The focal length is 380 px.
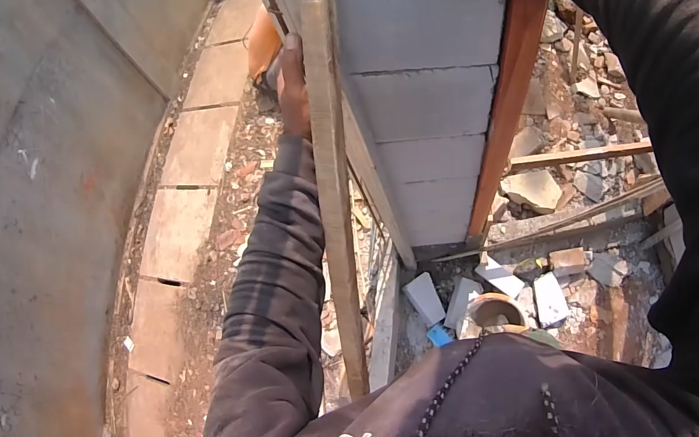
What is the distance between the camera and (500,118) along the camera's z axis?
0.59 m

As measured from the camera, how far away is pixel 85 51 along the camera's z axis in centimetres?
181.9

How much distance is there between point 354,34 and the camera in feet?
1.49

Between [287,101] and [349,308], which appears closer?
[287,101]

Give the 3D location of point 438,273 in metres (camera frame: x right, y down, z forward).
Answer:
(0.364, 0.233, 1.549)

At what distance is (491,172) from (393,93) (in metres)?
0.35

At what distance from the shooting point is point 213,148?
92.90 inches

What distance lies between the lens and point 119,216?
2.16 m

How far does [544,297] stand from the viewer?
136.6 centimetres

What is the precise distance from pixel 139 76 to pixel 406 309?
2324mm

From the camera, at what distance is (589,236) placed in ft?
4.66

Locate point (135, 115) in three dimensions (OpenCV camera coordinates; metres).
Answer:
(-1.471, -0.654, 2.236)

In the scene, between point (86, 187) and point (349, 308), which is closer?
point (349, 308)

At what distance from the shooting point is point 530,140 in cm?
154.7

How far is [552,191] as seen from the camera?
1465 millimetres

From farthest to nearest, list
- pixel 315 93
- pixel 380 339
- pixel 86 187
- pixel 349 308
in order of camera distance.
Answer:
pixel 86 187, pixel 380 339, pixel 349 308, pixel 315 93

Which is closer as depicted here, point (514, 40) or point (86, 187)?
point (514, 40)

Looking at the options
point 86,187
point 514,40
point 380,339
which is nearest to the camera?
point 514,40

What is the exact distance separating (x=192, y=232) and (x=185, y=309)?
45.4cm

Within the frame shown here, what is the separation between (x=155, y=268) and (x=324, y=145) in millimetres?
2049

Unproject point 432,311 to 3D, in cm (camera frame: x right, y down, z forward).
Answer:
(32.5, 37.9, 147.2)

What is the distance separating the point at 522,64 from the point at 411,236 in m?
0.88

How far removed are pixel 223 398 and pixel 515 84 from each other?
0.55 meters
